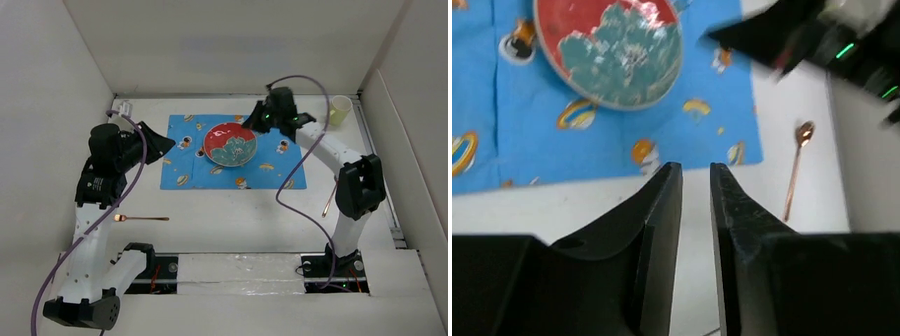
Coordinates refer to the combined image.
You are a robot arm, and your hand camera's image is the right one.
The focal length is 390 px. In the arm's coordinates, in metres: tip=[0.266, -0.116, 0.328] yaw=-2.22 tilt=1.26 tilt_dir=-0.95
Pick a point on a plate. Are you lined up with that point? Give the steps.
Plate: at (609, 29)
Going straight down, the gripper lands at: (487, 204)
Gap right in the image ≈ 0.117 m
Gap up in the image ≈ 0.232 m
Image right, in the arm's axes = (cos(yaw), sin(yaw)) = (cos(-2.22), sin(-2.22)) = (-0.605, -0.797)
Image up, in the arm's axes = (-sin(yaw), cos(yaw)) = (0.797, -0.605)
Move = gap right × image right + gap up × image up = 0.117 × (-0.605, -0.797) + 0.232 × (0.797, -0.605) = (0.114, -0.234) m
Target = tip + move = (0.266, -0.116) + (0.114, -0.234) = (0.380, -0.350) m
Distance to move = √(0.114² + (-0.234)²) = 0.260 m
Lined up (within 0.02 m)? 0.260 ≥ 0.02, so no
